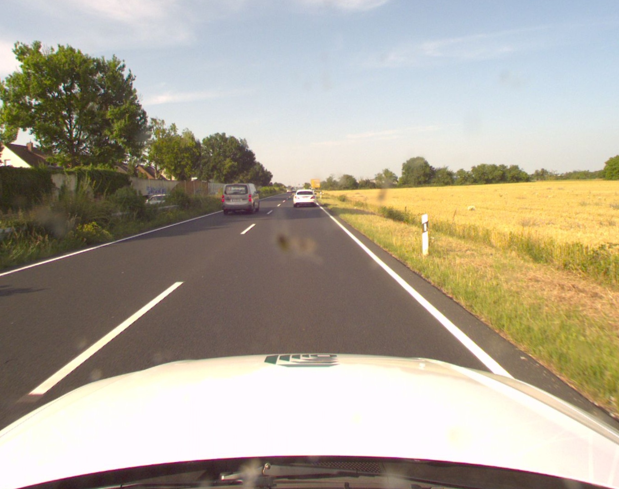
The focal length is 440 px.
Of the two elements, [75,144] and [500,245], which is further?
[75,144]

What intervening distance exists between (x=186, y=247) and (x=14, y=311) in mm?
6087

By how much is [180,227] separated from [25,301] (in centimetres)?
1218

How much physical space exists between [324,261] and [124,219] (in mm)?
10898

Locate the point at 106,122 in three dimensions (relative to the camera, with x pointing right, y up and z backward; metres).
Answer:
(-22.39, 13.17, -46.42)

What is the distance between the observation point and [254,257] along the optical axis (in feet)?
32.7

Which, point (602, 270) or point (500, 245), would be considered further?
point (500, 245)

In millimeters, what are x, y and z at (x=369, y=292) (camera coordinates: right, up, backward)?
(840, -662, -6538)

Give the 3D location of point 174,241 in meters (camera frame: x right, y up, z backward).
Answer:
(-4.08, 0.11, -13.17)

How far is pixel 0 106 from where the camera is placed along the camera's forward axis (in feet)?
138

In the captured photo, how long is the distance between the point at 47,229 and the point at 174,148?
64.8 m

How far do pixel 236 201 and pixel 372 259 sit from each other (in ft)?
53.9

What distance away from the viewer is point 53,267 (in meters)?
8.76

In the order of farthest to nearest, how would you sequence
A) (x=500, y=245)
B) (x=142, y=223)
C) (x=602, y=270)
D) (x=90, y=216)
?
(x=142, y=223)
(x=500, y=245)
(x=90, y=216)
(x=602, y=270)

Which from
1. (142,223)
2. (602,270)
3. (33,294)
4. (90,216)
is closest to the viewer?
(33,294)

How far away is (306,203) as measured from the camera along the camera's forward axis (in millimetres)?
34378

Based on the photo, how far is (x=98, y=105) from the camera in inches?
1936

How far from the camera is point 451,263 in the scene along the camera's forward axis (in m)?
9.12

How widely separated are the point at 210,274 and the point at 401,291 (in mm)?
3420

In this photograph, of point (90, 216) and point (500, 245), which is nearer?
point (90, 216)

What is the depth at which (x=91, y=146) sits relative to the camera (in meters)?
53.7

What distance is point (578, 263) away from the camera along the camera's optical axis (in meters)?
11.2

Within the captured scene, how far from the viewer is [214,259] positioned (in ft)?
31.6
